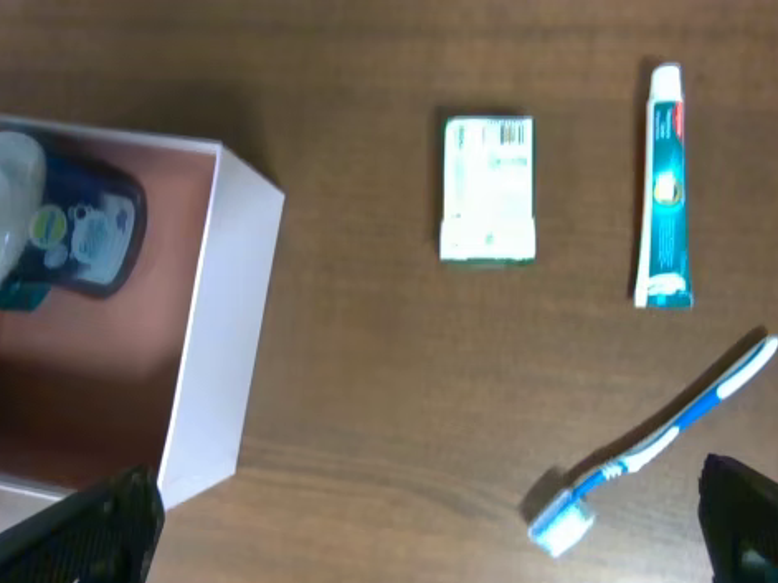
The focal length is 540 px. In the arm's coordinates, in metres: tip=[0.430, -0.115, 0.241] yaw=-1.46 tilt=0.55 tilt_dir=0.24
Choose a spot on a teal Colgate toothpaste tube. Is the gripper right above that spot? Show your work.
Teal Colgate toothpaste tube: at (661, 289)
Where the gripper would land: (449, 394)
Offset right in the image ~ 0.129 m
Offset up in the image ~ 0.065 m
Image right, in the arm's axes = (cos(yaw), sin(yaw)) = (cos(-1.46), sin(-1.46)) = (0.111, -0.994)
Image up, in the arm's axes = (-sin(yaw), cos(yaw)) = (0.994, 0.111)
Move = offset right * image right + offset up * image up = 0.129 * (0.111, -0.994) + 0.065 * (0.994, 0.111) = (0.079, -0.121) m
Target = tip + move = (0.430, -0.115) + (0.079, -0.121) = (0.509, -0.236) m
Length of the move = sqrt(0.079**2 + (-0.121)**2) = 0.145 m
Lined up (within 0.02 m)? 0.145 >= 0.02, so no
